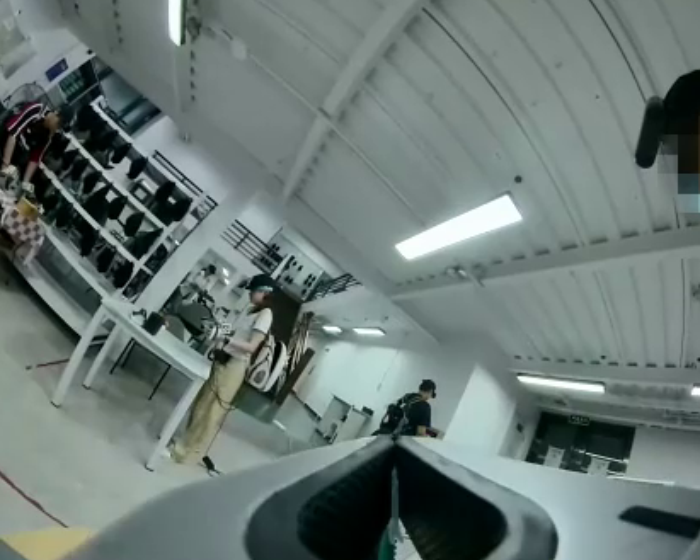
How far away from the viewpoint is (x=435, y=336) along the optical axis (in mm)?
4114

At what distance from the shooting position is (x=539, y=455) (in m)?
3.36

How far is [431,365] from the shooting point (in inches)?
152.60

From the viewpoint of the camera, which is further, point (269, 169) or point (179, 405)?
point (269, 169)

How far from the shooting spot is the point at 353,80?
157.1 centimetres

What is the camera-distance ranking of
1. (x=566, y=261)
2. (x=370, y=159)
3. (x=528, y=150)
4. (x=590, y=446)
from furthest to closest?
(x=590, y=446), (x=370, y=159), (x=566, y=261), (x=528, y=150)

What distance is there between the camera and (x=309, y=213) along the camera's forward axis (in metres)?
3.56

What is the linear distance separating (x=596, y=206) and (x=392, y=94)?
1666 millimetres

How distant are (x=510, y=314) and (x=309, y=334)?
4.02m

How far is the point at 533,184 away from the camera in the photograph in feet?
4.99

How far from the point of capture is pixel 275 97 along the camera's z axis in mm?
2329

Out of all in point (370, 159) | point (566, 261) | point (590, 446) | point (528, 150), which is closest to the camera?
point (528, 150)

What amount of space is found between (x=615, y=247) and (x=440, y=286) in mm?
1864

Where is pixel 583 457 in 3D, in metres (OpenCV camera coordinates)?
(3.976, 3.044, 2.707)

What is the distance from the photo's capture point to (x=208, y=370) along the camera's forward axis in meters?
1.70

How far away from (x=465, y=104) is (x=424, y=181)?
2.564ft

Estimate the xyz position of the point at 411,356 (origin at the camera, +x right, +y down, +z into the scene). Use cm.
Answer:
(108.9, 138.3, 439.3)

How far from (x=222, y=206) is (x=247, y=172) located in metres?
0.59

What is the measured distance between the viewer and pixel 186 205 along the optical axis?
2.46 meters

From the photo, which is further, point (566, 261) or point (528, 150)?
point (566, 261)

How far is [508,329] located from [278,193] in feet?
11.98

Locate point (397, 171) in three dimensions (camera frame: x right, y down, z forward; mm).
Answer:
(412, -1003, 2256)
